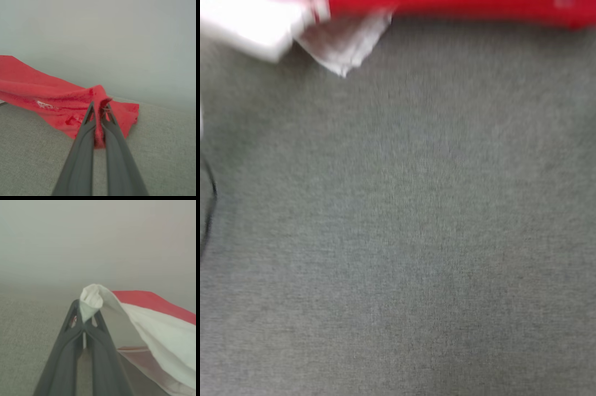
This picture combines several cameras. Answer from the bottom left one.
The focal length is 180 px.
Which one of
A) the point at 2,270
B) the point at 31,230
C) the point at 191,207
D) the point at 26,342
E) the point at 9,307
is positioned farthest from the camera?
the point at 2,270

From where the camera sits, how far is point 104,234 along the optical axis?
1.310ft

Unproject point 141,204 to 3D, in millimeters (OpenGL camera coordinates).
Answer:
(91, 194, -357)

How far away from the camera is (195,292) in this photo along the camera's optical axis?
48.8 centimetres

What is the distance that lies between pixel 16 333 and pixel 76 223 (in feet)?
0.89

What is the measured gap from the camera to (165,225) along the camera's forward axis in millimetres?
381

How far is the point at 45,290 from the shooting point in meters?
0.51

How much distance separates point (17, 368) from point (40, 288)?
1.096 ft

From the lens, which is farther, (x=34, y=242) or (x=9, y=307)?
(x=34, y=242)

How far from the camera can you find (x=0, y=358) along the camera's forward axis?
0.658ft

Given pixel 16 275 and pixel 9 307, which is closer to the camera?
pixel 9 307

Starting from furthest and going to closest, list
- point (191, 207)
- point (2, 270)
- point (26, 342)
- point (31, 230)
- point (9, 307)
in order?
point (2, 270) > point (31, 230) > point (191, 207) > point (9, 307) > point (26, 342)

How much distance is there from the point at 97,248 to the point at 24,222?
17.8 cm

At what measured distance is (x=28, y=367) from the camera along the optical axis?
0.20 metres

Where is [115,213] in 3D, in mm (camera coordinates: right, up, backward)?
(36, 182, -370)

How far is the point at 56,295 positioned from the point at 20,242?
17.3 centimetres

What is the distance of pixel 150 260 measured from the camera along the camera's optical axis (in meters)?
0.43

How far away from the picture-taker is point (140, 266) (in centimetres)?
44.7

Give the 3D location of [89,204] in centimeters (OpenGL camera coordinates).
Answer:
(-1.8, 19.8, -36.2)

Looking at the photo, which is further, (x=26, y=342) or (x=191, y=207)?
(x=191, y=207)

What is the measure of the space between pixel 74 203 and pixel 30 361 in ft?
1.04

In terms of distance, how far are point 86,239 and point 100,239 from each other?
3.4cm

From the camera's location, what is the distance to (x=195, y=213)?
36.3cm
